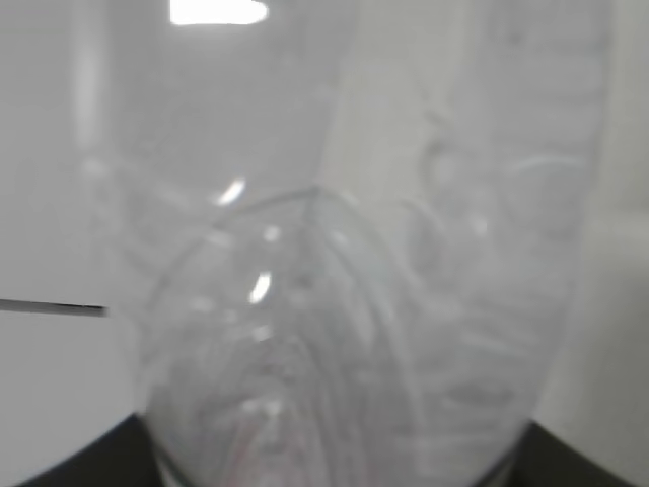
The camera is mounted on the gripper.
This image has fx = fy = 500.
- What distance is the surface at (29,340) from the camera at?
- 0.349 m
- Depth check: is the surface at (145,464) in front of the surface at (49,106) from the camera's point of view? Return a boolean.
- True
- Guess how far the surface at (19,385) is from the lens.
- 0.352 m
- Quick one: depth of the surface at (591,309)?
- 0.206 m
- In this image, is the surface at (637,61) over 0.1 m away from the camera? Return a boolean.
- True
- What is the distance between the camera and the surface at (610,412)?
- 0.190 m
